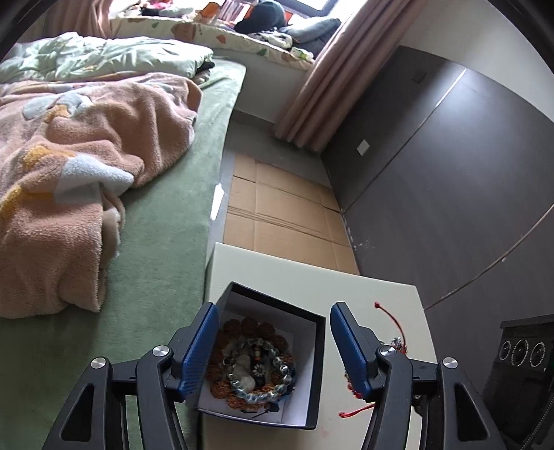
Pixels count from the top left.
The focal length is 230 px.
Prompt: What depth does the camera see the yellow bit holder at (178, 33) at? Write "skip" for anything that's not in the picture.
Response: skip

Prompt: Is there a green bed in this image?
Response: Yes

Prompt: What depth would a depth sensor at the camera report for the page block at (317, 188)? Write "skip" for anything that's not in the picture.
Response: skip

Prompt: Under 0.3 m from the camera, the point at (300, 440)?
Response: Yes

